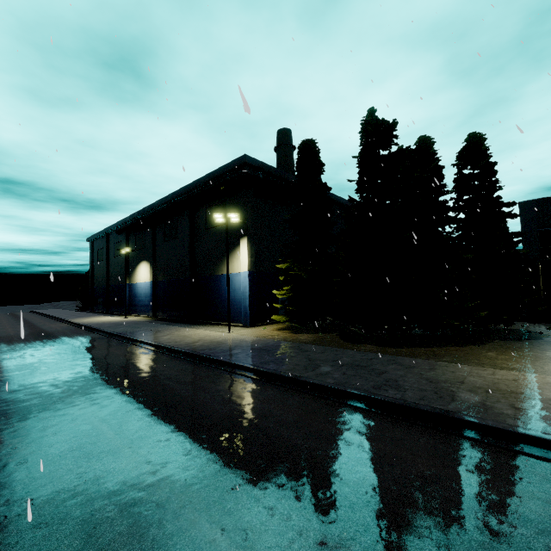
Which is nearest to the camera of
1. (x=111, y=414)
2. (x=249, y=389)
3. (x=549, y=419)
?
(x=549, y=419)

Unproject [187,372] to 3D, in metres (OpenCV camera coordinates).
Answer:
(-3.96, 4.34, 12.35)

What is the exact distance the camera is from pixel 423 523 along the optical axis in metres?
4.14

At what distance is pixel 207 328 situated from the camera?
2622 cm

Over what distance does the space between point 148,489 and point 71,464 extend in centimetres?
220

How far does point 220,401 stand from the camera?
29.4 feet

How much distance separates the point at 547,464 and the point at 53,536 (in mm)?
8704

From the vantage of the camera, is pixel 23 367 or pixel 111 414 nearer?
pixel 111 414

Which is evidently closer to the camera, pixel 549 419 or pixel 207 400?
pixel 549 419

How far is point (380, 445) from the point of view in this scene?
6.18 meters

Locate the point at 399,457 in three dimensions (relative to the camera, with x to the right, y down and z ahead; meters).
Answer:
(2.57, 3.78, 5.73)

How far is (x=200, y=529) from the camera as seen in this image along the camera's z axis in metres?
4.15

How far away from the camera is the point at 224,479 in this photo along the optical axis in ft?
17.3

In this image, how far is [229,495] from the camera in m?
4.83

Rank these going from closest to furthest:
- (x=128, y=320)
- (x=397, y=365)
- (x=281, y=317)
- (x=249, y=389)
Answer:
(x=249, y=389)
(x=397, y=365)
(x=281, y=317)
(x=128, y=320)

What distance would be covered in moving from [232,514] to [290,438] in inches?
95.3

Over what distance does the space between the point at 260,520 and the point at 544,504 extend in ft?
14.9

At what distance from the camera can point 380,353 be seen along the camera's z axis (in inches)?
556

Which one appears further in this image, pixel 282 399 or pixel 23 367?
pixel 23 367

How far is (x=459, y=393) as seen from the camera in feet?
27.3

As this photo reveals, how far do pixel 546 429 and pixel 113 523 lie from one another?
8774 millimetres

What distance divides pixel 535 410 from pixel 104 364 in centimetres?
1709

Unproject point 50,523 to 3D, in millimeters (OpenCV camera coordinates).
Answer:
(-3575, 3931, 4375)
